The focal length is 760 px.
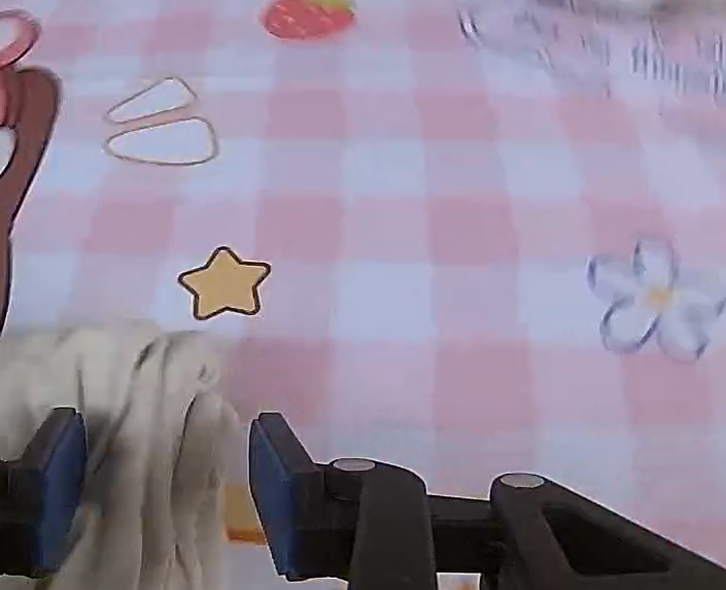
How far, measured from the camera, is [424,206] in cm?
23.4

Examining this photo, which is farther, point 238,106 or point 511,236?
point 238,106

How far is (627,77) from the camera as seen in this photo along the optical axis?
275 mm

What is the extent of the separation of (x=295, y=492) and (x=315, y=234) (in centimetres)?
13.5

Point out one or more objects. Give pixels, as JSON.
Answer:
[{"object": "garment", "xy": [170, 459]}]

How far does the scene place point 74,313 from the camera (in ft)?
0.680

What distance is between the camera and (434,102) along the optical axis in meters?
0.264

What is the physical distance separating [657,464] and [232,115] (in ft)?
0.583

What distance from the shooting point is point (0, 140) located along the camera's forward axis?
0.251 m

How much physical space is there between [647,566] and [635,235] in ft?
0.557

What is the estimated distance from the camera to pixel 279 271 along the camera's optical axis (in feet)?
0.716

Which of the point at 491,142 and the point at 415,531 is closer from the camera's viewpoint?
the point at 415,531

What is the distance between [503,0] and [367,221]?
0.138m

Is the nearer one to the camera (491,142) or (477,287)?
(477,287)

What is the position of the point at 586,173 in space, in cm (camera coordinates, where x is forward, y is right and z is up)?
(24.4, 7.5, 3.8)

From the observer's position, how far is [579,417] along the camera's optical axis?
19.2 centimetres

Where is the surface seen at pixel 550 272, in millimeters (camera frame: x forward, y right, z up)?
(220, 55, 6)

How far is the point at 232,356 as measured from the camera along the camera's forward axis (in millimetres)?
200
